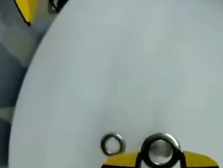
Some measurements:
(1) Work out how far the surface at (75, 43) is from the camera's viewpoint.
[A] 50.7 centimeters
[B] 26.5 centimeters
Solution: [B]
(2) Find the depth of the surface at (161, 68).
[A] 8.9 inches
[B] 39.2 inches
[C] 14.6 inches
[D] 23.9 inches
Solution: [A]
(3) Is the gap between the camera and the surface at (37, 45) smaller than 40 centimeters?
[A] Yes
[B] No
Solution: [A]
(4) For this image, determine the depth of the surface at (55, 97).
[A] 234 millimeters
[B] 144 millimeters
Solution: [A]
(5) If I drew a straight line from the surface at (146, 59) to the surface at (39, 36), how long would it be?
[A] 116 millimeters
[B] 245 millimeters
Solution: [B]
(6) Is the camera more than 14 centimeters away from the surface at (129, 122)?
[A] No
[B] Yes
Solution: [B]
